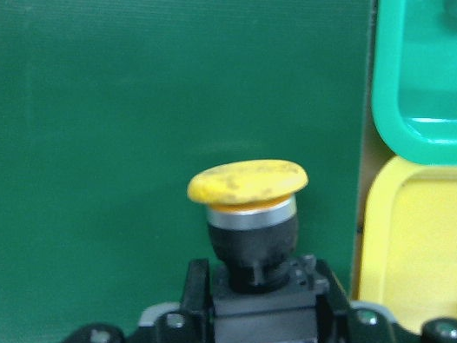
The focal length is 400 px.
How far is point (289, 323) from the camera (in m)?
0.129
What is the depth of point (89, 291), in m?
0.159
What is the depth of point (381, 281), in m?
0.226
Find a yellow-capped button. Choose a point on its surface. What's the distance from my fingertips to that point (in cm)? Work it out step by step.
Where the fingertips would meet: pixel (259, 287), depth: about 16.0 cm
Yellow-capped button: pixel (260, 181), depth: about 13.1 cm
Forward = object depth - fingertip depth = 13.1 - 16.0 = -2.9 cm
Right of the fingertips: about -0.2 cm
Down from the fingertips: about -4.5 cm
Straight-line distance = sqrt(forward^2 + right^2 + down^2) = sqrt((-2.9)^2 + (-0.2)^2 + (-4.5)^2) = 5.4 cm
